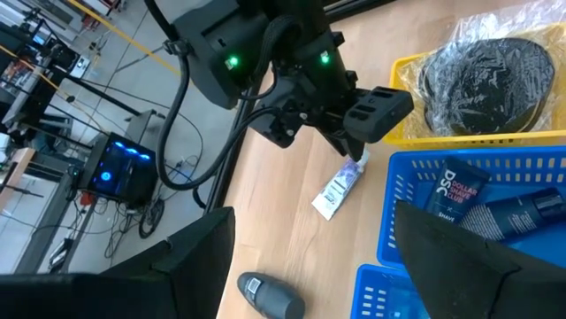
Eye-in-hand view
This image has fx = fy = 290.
If someone accidentally deleted half the image and the part of the yellow basket at x=543, y=137 vanished, which half went, left or right?
(1) left
(2) right

(2) right

Which thirds line could the dark shave-butter tube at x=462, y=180 reach without crossing the centre of the frame: left or right?
(1) right
(2) left

(1) right

